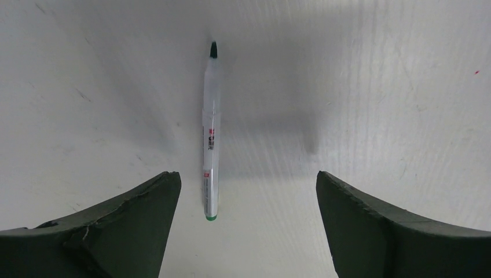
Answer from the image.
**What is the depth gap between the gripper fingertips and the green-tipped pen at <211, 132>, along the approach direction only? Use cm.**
Moving straight along its axis, the tool tip reaches the level of the green-tipped pen at <211, 132> after 1.7 cm.

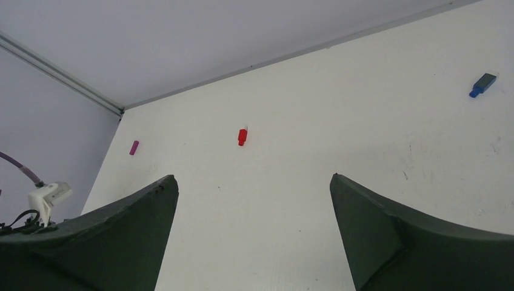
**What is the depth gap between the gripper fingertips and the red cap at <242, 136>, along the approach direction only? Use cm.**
Moving straight along its axis, the tool tip reaches the level of the red cap at <242, 136> after 26.8 cm.

